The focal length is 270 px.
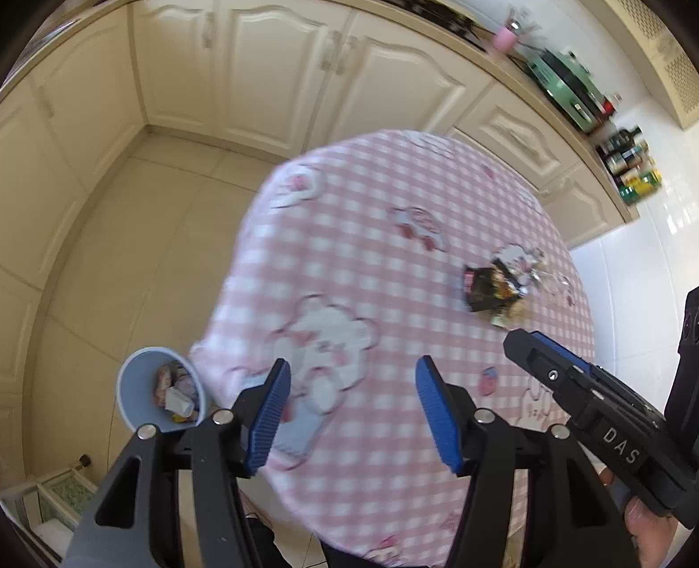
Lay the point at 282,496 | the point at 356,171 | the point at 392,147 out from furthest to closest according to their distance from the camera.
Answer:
the point at 392,147 → the point at 356,171 → the point at 282,496

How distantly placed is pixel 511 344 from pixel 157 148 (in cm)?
139.9

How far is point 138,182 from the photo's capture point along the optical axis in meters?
0.840

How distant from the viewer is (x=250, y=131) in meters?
0.883

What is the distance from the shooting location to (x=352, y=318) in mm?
217

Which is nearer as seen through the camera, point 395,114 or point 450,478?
point 450,478

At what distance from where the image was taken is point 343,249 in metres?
0.233

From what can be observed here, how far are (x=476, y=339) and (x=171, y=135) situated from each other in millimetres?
1399

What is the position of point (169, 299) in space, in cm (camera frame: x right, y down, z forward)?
(-60.7, 4.8, 77.6)

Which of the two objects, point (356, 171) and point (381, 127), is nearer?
point (356, 171)

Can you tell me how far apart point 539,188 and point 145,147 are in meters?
1.651

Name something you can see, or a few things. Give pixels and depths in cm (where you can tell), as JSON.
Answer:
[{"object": "pink checked tablecloth", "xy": [394, 264], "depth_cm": 24.5}, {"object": "dark snack wrapper", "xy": [487, 286], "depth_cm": 25.4}, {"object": "pale blue bin", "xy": [141, 388], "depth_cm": 55.0}, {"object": "green appliance", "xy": [567, 86]}]

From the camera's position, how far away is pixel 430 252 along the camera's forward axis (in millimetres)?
264

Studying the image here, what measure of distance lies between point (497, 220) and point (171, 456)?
1.283ft

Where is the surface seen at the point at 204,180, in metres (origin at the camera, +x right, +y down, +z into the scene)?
(-0.586, -0.427, 0.942)

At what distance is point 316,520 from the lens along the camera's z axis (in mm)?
154

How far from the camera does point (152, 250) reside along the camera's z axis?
2.619 ft

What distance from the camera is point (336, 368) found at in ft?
0.656
